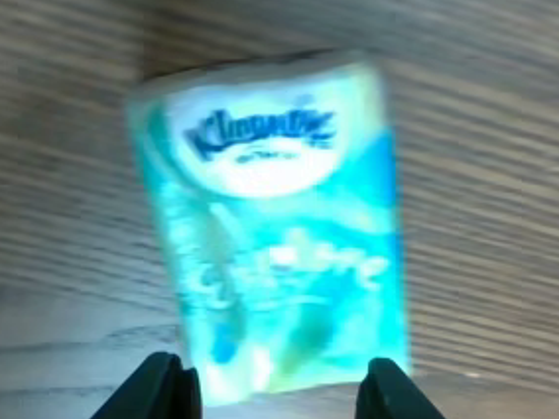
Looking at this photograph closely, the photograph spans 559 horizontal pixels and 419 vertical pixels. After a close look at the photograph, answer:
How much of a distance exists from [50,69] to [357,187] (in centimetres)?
7.6

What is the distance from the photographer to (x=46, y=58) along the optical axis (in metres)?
0.14

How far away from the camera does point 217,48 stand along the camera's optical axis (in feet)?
0.48

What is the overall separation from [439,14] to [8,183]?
4.37 inches

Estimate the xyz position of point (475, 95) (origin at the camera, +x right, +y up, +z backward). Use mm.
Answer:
(48, 28, -155)

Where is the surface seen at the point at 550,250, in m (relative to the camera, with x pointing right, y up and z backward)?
(0.073, -0.011, -0.174)

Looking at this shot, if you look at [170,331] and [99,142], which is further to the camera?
[170,331]

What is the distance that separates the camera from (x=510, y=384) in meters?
0.19

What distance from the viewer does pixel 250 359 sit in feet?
0.48

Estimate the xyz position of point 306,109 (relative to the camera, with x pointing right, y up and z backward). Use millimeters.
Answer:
(5, 20, -125)

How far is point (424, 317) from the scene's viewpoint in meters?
0.18

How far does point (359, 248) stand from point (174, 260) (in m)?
0.04

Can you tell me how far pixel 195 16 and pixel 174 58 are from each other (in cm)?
1.1

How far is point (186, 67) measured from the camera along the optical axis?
5.79 inches

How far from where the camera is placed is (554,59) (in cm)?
15.3

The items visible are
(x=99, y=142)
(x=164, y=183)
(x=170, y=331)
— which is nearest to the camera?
(x=164, y=183)

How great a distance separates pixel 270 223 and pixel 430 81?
0.06 meters

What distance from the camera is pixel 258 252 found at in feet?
0.45

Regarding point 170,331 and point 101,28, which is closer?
point 101,28

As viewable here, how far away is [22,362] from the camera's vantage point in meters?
0.17

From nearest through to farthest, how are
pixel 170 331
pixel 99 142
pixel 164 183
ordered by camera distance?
pixel 164 183 < pixel 99 142 < pixel 170 331

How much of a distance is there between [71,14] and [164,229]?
0.175ft
